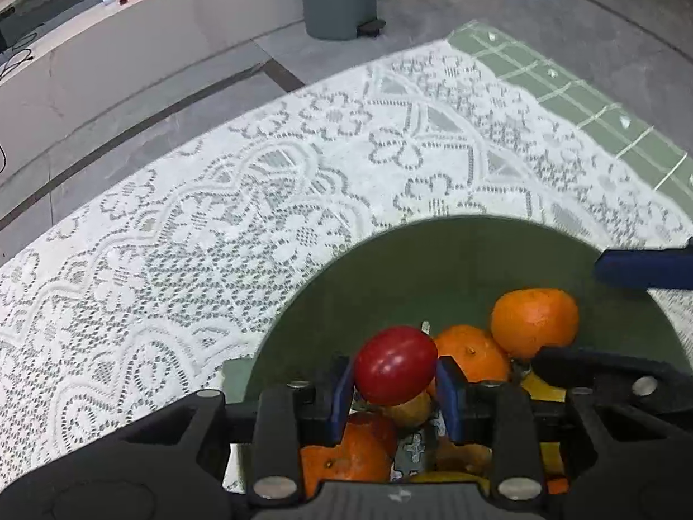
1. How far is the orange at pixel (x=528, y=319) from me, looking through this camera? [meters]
Roughly 0.185 m from the viewpoint.
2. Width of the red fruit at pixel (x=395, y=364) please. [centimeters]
It's about 3.3 cm across.
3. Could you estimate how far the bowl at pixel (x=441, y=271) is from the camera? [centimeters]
Looks like 21.3 cm.
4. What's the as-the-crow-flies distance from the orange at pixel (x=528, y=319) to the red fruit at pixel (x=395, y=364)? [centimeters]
The distance is about 7.4 cm.
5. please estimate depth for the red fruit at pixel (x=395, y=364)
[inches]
Depth: 5.7 in.
